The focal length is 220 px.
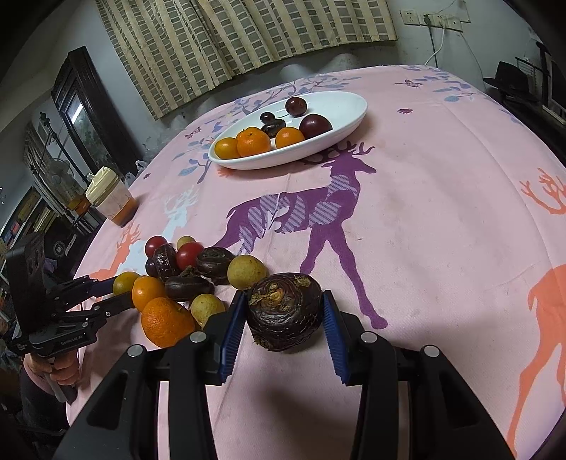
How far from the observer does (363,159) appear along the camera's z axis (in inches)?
8.42

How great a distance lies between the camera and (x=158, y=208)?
1.071 feet

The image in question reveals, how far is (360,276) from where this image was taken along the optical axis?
0.14m

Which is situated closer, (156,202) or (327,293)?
(327,293)

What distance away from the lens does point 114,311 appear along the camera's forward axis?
160 mm

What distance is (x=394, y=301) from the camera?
0.385 feet

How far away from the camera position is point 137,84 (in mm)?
836

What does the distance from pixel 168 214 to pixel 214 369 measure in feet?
0.96

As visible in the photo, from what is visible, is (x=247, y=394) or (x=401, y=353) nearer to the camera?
(x=401, y=353)

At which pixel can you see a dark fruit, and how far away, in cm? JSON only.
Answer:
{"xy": [285, 311], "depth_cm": 10.3}

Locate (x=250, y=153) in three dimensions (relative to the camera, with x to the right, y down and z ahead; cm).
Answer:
(-4.3, -11.1, 26.1)

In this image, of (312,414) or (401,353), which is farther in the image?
(312,414)

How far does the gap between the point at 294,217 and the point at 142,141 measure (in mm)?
1721

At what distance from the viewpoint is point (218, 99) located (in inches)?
39.41

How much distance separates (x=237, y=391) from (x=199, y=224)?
19.0cm

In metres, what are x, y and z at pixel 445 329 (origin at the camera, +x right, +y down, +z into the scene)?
(0.093, 0.051, 0.092)

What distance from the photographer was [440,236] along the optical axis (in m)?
0.13

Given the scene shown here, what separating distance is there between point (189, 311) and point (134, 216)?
29.8 cm
